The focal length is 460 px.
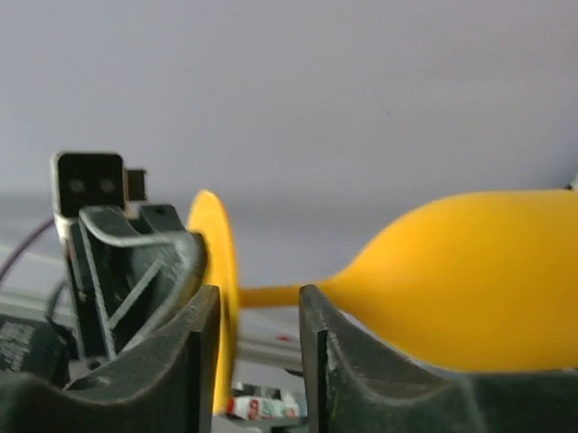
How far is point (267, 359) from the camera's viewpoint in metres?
0.69

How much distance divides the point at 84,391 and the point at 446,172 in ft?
1.93

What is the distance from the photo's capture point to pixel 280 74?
52.7cm

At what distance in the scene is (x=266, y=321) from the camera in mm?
724

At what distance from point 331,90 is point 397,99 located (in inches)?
3.03

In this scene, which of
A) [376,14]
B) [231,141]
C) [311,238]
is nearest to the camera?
[376,14]

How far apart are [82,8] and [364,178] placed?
14.76 inches

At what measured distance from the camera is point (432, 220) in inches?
6.95

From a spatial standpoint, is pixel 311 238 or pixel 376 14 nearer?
pixel 376 14

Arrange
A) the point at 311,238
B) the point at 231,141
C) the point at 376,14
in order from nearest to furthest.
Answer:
the point at 376,14 → the point at 231,141 → the point at 311,238

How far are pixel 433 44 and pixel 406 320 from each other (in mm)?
431

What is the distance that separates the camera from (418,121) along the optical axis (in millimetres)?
562

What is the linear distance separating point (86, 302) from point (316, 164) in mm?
403

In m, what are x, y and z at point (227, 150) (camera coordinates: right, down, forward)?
(-0.077, -0.082, 0.579)

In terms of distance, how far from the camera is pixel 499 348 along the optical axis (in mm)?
158

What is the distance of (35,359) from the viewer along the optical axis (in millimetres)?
264

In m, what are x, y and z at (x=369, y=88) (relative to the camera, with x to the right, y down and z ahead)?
(0.090, -0.144, 0.539)

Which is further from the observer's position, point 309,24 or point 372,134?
point 372,134

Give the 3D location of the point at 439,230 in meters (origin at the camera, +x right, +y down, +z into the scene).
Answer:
(0.055, 0.005, 0.172)

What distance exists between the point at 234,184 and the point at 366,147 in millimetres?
173

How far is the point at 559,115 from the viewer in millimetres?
558

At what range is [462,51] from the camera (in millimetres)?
518

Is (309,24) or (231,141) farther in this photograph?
(231,141)
